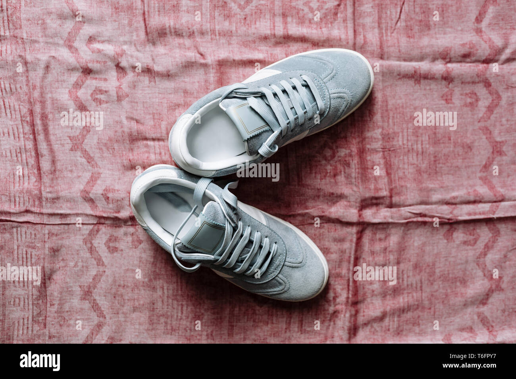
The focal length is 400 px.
Determine the distance from pixel (467, 85) to the padded tongue seen at (247, 123). A rough figure will do. Use a full sentence.
The Euclidean distance from pixel (467, 85) to the padded tongue seen at (247, 123) measures 32 cm.

How far is pixel (133, 228) from me, looking through this camera? A rough figure will do. Use a full sentence.
The image puts pixel (133, 228) at a depth of 56 cm.

I want to know how far pixel (459, 47) is from the grey suede sneaker seen at (269, 110). A rough figure will do. Use a full sentence.
The 3D distance between pixel (459, 47) and the grey suede sneaker seen at (269, 110) comes to 29 cm.

How far off is the padded tongue seen at (247, 123) from whoever took this picture? A rough figure will do. Use a full sentence.
The padded tongue seen at (247, 123) sits 49 cm from the camera.

Where along the depth axis is pixel (353, 236), counting from the camera? A rough figure will do. Use a full sentence.
The distance between the lens and pixel (353, 236) is 57 cm.

Is the camera more than 100 cm away from the grey suede sneaker seen at (269, 110)? (Y/N)
N

Pixel (459, 47) — depth? A rough figure will do. Use a full sentence.
The image puts pixel (459, 47) at a depth of 55 cm.

